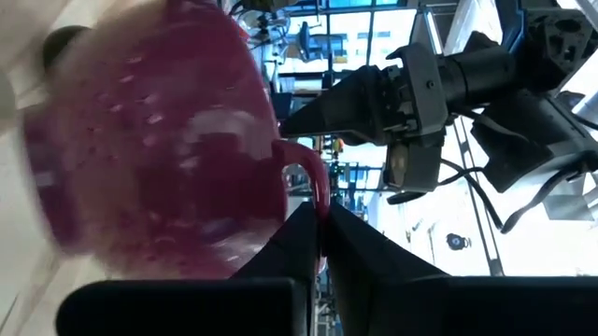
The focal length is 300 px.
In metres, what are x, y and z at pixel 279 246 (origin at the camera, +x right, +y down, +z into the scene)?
(-0.004, 0.019, 0.072)

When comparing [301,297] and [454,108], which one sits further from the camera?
[454,108]

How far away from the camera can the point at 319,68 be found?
4.86 meters

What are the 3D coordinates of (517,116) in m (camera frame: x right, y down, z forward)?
(0.166, -0.038, 0.228)

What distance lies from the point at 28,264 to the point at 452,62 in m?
0.36

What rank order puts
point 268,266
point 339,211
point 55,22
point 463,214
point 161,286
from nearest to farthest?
point 161,286 → point 268,266 → point 339,211 → point 55,22 → point 463,214

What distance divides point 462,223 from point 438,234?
0.33 m

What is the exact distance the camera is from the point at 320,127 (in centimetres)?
23.9

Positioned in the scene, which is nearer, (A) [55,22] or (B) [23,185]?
(B) [23,185]

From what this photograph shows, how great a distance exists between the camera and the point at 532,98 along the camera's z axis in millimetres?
232

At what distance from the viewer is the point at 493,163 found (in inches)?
9.49

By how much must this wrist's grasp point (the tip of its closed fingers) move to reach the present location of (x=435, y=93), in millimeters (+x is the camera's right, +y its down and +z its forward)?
(73, -63, 75)

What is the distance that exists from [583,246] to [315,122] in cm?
306.2

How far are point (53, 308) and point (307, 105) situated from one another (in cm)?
25.7

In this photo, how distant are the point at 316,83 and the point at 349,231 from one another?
457.9 centimetres

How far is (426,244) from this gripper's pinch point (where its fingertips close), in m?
4.63

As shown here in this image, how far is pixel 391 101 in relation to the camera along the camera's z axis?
21.3 cm

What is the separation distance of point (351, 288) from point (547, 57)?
0.886ft

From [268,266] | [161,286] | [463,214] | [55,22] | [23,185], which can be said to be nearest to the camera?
[161,286]

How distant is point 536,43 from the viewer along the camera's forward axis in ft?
0.81

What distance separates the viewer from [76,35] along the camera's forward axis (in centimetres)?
22.2

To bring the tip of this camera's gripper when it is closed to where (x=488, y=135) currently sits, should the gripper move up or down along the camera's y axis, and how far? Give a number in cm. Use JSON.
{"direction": "up", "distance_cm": 4.3}

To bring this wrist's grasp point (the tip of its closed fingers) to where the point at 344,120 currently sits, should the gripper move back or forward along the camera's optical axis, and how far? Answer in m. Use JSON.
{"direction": "forward", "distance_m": 0.127}

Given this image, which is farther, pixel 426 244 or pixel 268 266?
pixel 426 244

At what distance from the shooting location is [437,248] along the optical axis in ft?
13.41

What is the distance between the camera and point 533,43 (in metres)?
0.25

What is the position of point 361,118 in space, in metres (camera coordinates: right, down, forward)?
(0.049, -0.037, 0.234)
